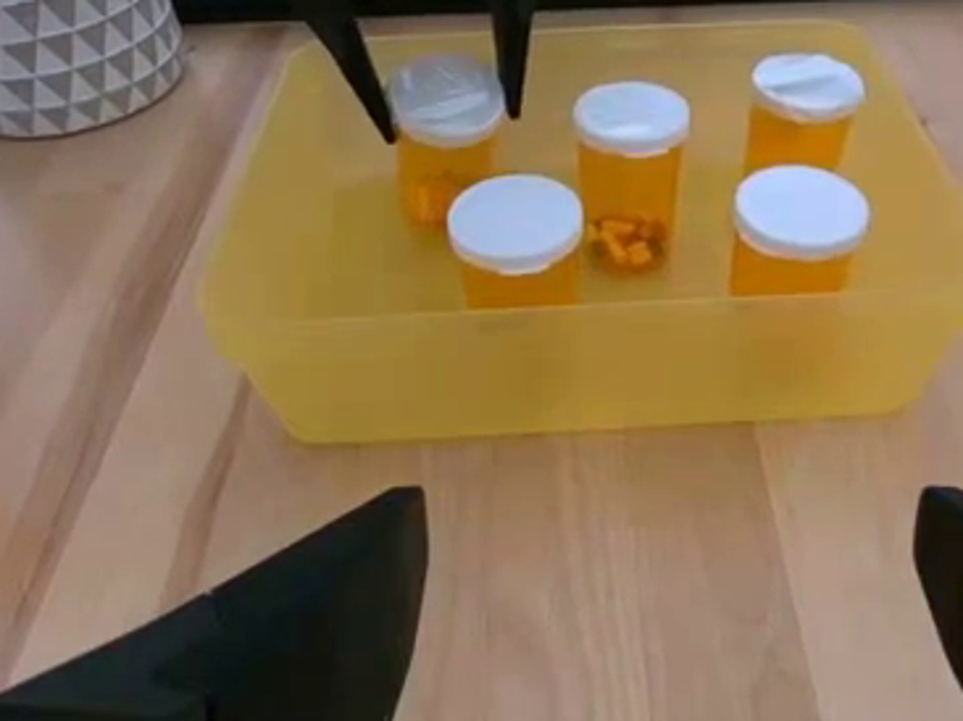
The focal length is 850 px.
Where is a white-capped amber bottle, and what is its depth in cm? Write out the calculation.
Location: (445, 90)
Edge pixels: (399, 144), (499, 135)
Span in pixels = √((499 − 399)² + (144 − 135)²) = 100 px
Real span ≈ 4.0 cm
Depth = focal length × real span / span in pixels = 850 × 4.0 / 100 = 34.0 cm
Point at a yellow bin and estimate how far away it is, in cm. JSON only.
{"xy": [377, 364], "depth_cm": 26.7}
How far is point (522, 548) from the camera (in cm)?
27.4
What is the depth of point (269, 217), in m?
0.319
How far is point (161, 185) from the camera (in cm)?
41.7
